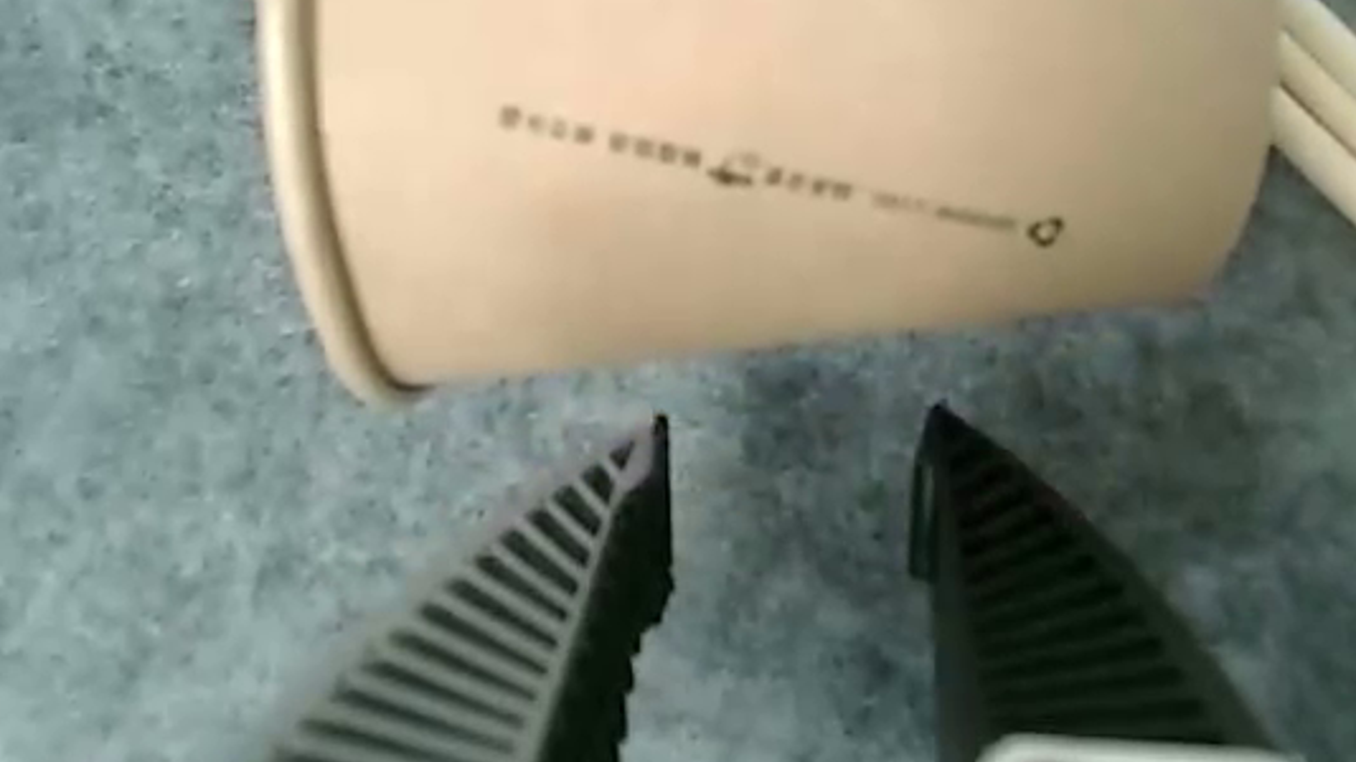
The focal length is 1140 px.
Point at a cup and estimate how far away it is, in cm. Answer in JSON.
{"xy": [775, 46], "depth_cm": 9.2}
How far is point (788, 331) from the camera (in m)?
0.107
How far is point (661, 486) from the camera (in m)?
0.118
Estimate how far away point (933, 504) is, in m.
0.112
